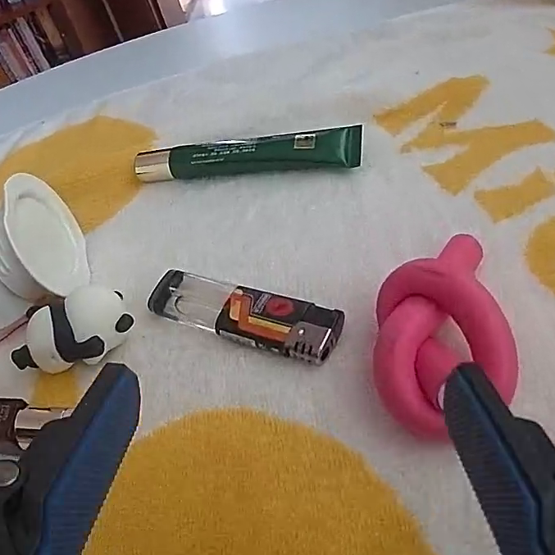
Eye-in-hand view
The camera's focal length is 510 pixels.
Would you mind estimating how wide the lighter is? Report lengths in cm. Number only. 2.3
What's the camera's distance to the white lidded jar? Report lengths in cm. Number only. 20.2
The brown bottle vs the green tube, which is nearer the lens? brown bottle
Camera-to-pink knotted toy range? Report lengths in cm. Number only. 16.3
